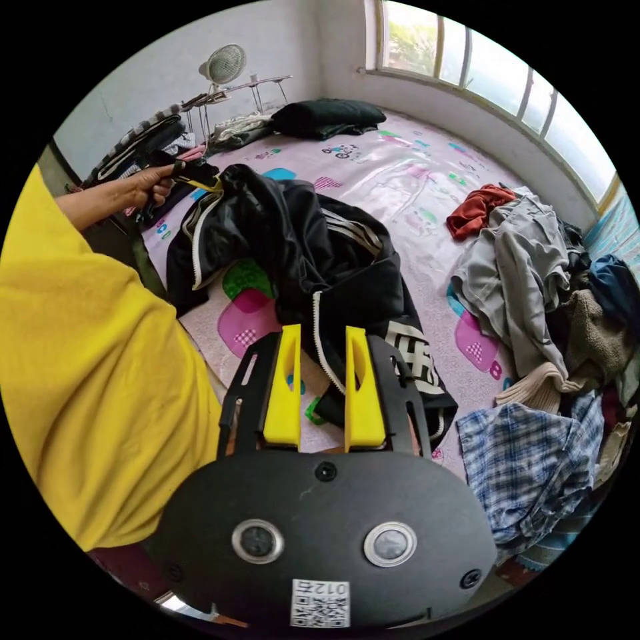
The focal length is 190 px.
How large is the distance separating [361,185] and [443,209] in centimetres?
27.5

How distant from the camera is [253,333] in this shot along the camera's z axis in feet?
1.111

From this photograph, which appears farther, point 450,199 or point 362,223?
point 450,199

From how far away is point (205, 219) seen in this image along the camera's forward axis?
27.9 cm

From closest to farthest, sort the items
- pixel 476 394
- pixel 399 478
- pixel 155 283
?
1. pixel 399 478
2. pixel 476 394
3. pixel 155 283

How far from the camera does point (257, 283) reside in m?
0.372

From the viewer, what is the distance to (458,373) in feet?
1.023

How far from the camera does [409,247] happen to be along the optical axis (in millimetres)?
403

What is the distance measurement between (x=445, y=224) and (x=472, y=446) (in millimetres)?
570

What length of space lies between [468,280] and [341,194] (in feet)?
1.352

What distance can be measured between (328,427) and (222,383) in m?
0.207

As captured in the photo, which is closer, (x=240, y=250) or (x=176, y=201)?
(x=240, y=250)

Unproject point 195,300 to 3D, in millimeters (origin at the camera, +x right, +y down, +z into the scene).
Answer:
(-276, -54, 352)

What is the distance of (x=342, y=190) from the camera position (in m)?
0.477

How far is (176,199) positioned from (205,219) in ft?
1.749

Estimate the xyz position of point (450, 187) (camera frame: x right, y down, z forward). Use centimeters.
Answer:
(49.5, -52.9, 50.4)

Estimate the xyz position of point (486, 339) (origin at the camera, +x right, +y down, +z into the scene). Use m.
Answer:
(0.375, 0.031, 0.330)

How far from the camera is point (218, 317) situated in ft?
1.157

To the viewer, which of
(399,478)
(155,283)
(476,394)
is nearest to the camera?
(399,478)

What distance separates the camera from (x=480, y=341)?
0.330 meters

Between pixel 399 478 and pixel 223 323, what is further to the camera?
pixel 223 323

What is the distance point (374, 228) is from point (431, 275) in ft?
0.585

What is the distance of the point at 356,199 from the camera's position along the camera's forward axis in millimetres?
462
